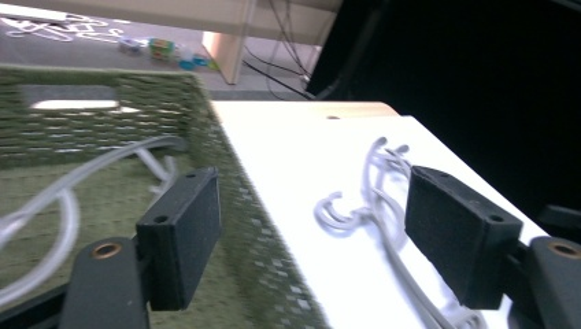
Depth comparison of the green basket @ (x=103, y=129) and pixel (x=70, y=258): the farther is the green basket @ (x=103, y=129).
The image puts pixel (x=147, y=110) at a depth of 371 mm.
Compared with pixel (x=136, y=210), pixel (x=439, y=152) is farther from the lens by 359 mm.
With pixel (x=387, y=71) set to zero depth, pixel (x=44, y=29) sits at 227 mm.
The distance from the camera to pixel (x=461, y=128) is 1203 mm.
